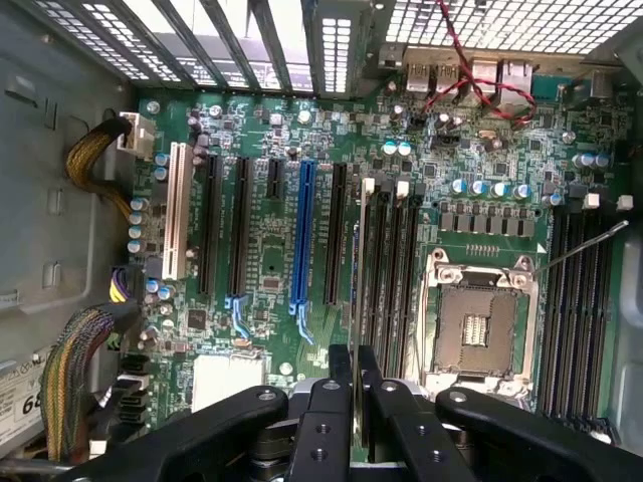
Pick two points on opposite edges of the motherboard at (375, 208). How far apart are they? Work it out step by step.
True size ≈ 17.9 cm
Opposite edges: (372, 93), (381, 368)
Size in pixels = √((381 − 372)² + (368 − 93)²) = 275 px
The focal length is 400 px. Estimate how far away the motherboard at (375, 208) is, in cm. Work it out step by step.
Depth = focal length × true size ÷ size in pixels = 400 × 17.9 ÷ 275 = 26.0 cm
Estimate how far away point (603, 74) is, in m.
0.23
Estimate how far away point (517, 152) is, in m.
0.26
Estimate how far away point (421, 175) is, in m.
0.26
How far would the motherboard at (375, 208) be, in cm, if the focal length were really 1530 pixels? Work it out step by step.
Depth = focal length × true size ÷ size in pixels = 1530 × 17.9 ÷ 275 = 99.6 cm
